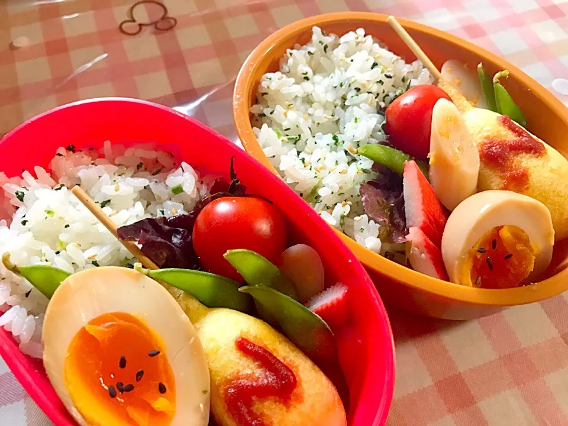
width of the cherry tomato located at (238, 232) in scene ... 2.8 cm.
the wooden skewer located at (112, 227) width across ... 0.3 cm.
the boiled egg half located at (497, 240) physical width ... 4.0 cm.
